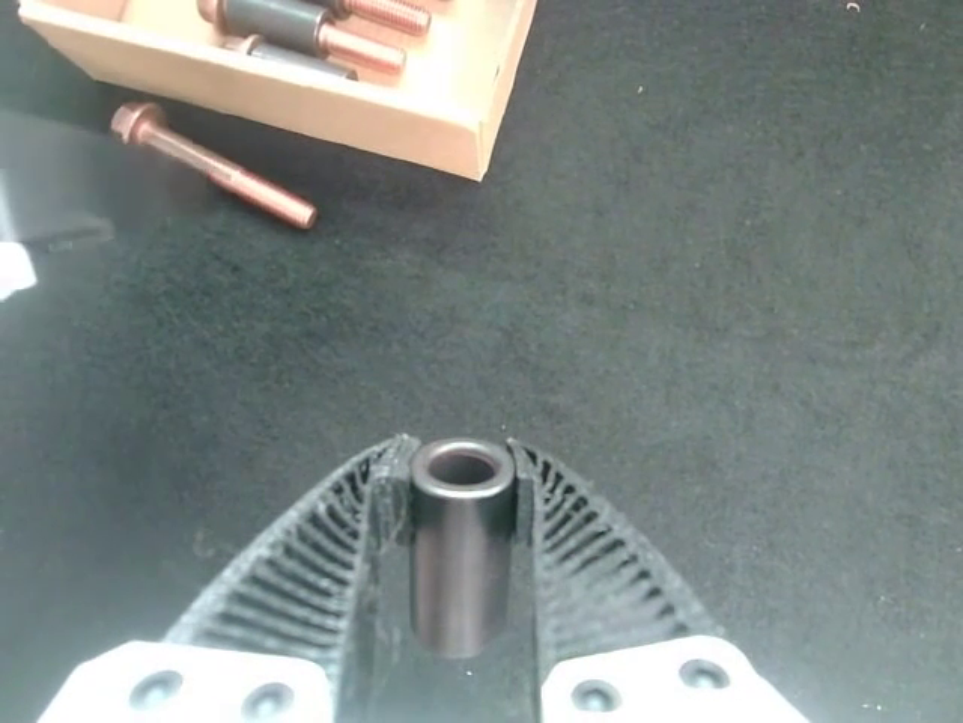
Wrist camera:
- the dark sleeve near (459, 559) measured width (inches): 0.7
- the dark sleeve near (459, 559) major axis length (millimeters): 43
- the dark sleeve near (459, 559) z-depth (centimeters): 12.1
